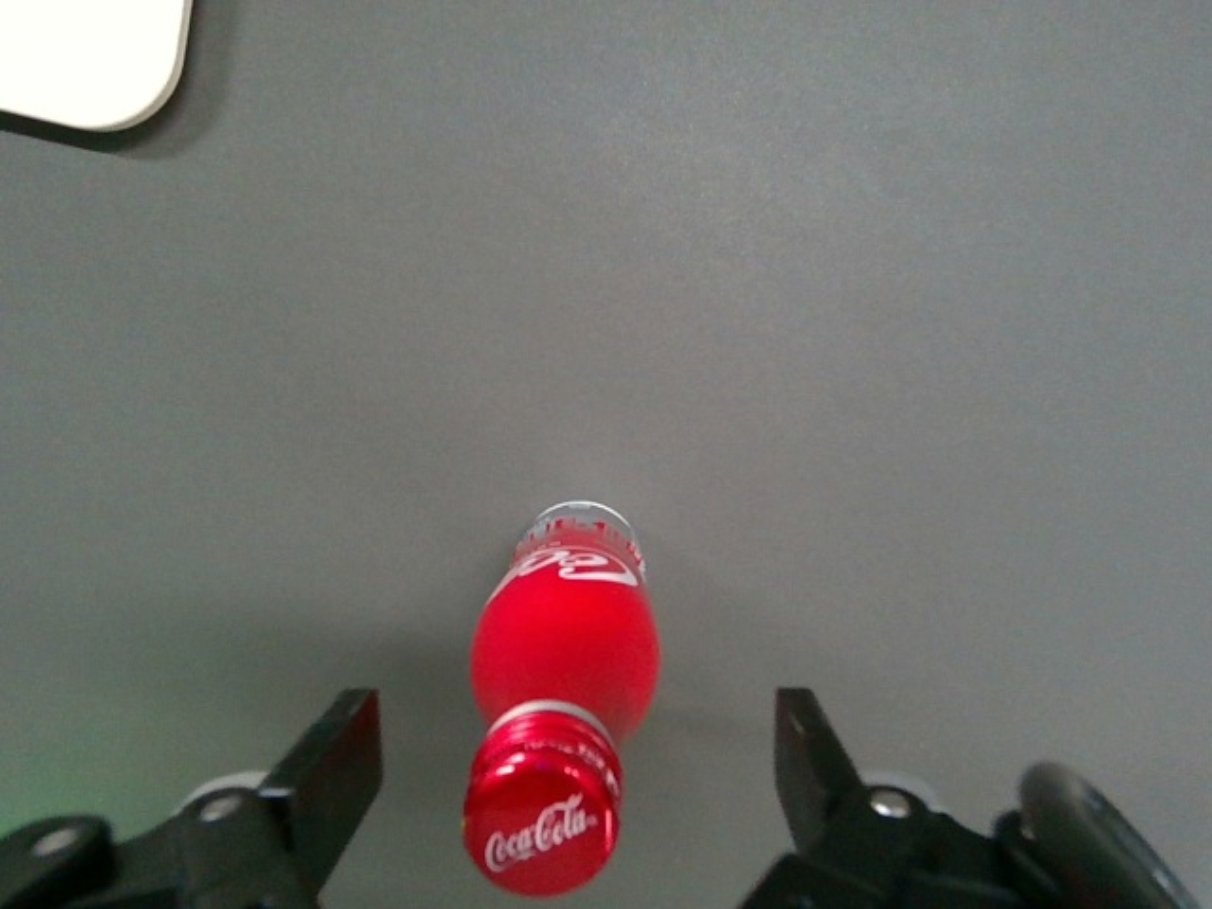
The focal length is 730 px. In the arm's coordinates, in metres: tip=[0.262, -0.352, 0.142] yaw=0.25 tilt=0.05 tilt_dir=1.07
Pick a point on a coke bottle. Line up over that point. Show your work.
Coke bottle: at (563, 678)
Spot straight below the gripper: (568, 706)
Gap right in the picture ≈ -0.001 m
Gap up in the picture ≈ 0.007 m
Picture right, in the arm's axes = (cos(yaw), sin(yaw)) = (cos(0.25), sin(0.25)) = (0.969, 0.247)
Picture up, in the arm's axes = (-sin(yaw), cos(yaw)) = (-0.247, 0.969)
Move = gap right × picture right + gap up × picture up = -0.001 × (0.969, 0.247) + 0.007 × (-0.247, 0.969) = (-0.003, 0.007) m
New position = tip + move = (0.262, -0.352) + (-0.003, 0.007) = (0.259, -0.345) m
Length of the move = √((-0.003)² + 0.007²) = 0.008 m
Lined up already (within 0.02 m)? 0.008 < 0.02, so yes
